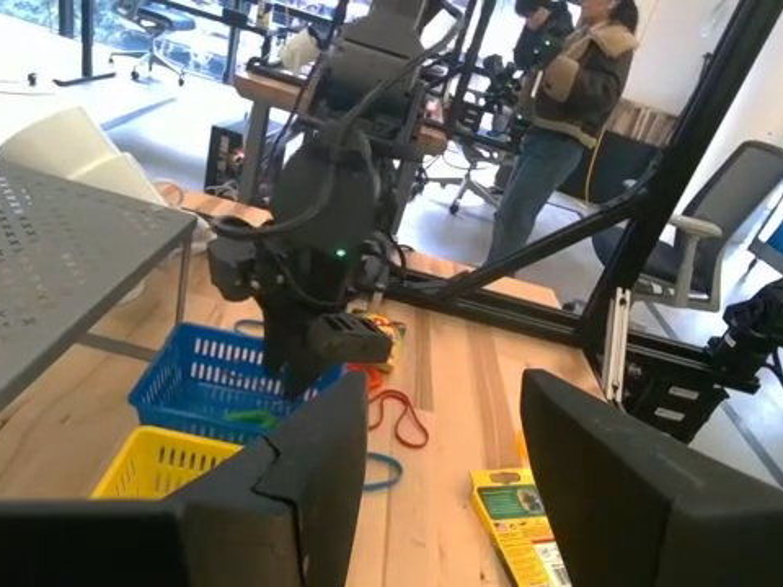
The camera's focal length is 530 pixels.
### left or right: which way must the yellow basket @ x=165, y=457 be moved to line up with the gripper?
right

### From the camera's view, compared with the yellow basket @ x=165, y=457, is the box @ x=506, y=499 right or left?
right

### left or right: gripper position relative to the blue bin @ x=206, y=382 in the image?
right

### Regarding the picture, is the blue bin @ x=206, y=382 down or up from the box @ x=506, y=499?
up

